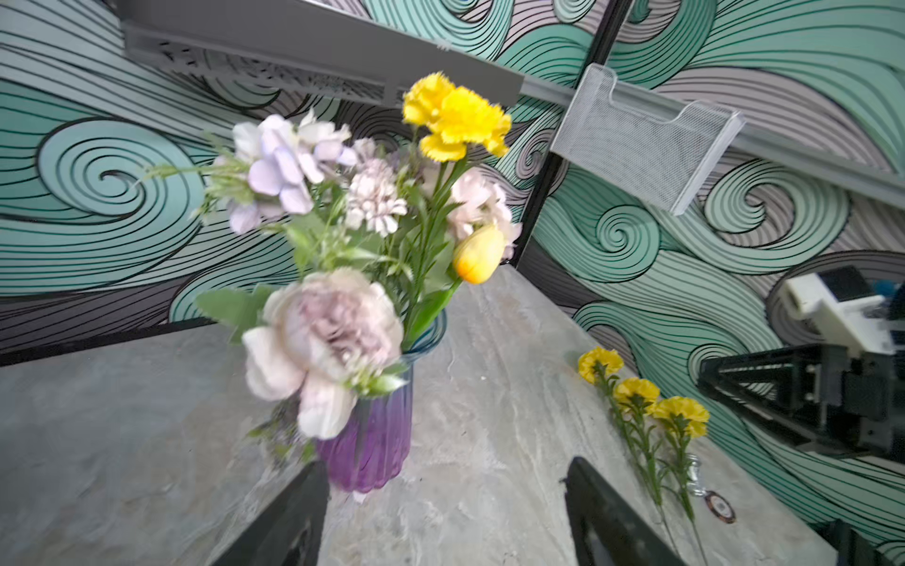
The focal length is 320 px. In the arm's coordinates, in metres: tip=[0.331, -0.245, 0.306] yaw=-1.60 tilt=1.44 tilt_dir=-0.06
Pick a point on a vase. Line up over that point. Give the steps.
Vase: pixel (366, 454)
Where the gripper would land: below the image
Error right in the image ≈ -0.029 m
Error up in the image ≈ 0.122 m
Image right, in the arm's axes = (cos(yaw), sin(yaw)) = (cos(-1.60), sin(-1.60)) = (-0.029, -1.000)
Image up, in the arm's axes = (-sin(yaw), cos(yaw)) = (1.000, -0.029)
Move = error right * image right + error up * image up = -0.029 * (-0.029, -1.000) + 0.122 * (1.000, -0.029) = (0.123, 0.025) m
Target = tip + move = (0.331, -0.245) + (0.123, 0.025) = (0.454, -0.220) m
Distance to move = sqrt(0.123^2 + 0.025^2) = 0.126 m
Already lined up (within 0.02 m)? 0.126 >= 0.02, so no
